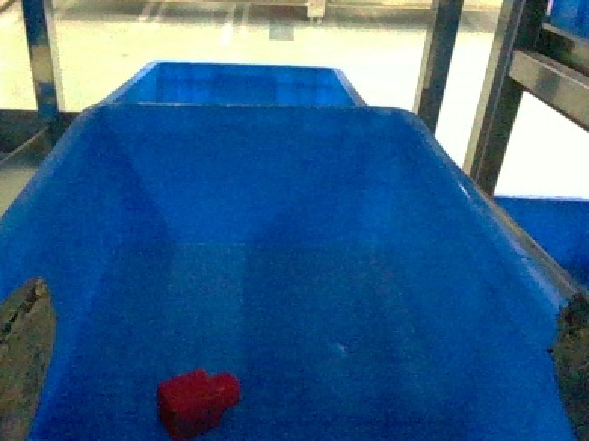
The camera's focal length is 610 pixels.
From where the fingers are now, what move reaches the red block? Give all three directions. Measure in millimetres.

left by 43 millimetres, down by 277 millimetres, forward by 211 millimetres

